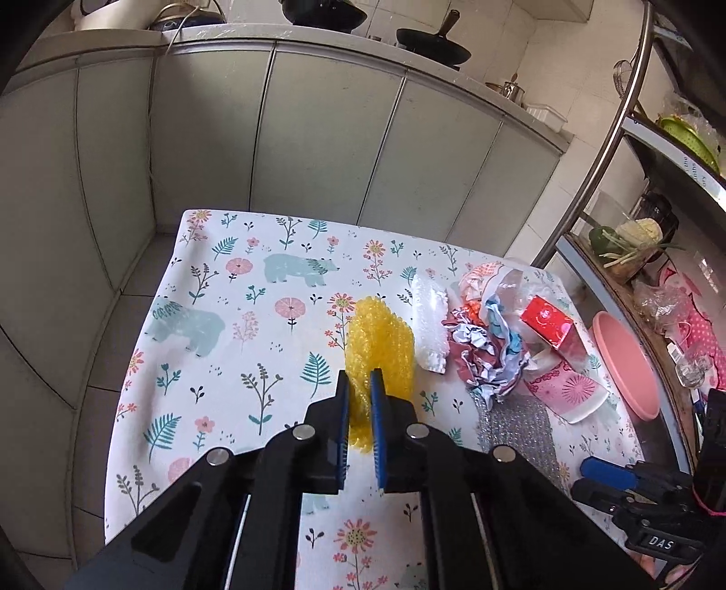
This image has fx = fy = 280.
Prompt: Depth check: is the surface at (570, 465) in front of the surface at (315, 479) from the camera's point of view? Yes or no?
Response: no

Prompt: What's the z-distance of the surface at (473, 232) from the camera?
Response: I'd say 1118 millimetres.

Prompt: Does the surface at (197, 343) lie farther from the camera than the surface at (228, 305)? Yes or no?
Response: no

Prompt: Is the surface at (493, 385) less than 70 millimetres out from the lens? Yes or no?
Response: no

Prompt: Estimate the camera's range to the surface at (182, 318).
Response: That's 164 millimetres.

